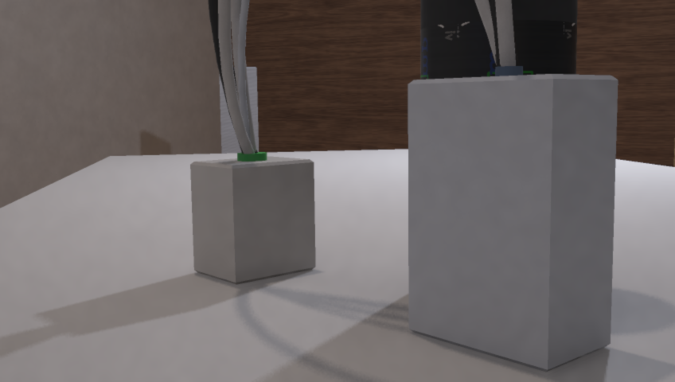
From the viewpoint of this photo, the spot at pixel x=247, y=288 is 46.9 cm away.
The distance from the camera to the spot at pixel x=232, y=282 is 48.0 cm.
For the spot at pixel x=175, y=66 versus the spot at pixel x=553, y=233, the deeper object is the spot at pixel x=175, y=66.
The z-distance from the camera to the spot at pixel x=56, y=55 is 285.1 cm.
The distance from the camera to the spot at pixel x=596, y=294 is 33.6 cm.
The scene depth at the spot at pixel x=619, y=290 is 45.1 cm.
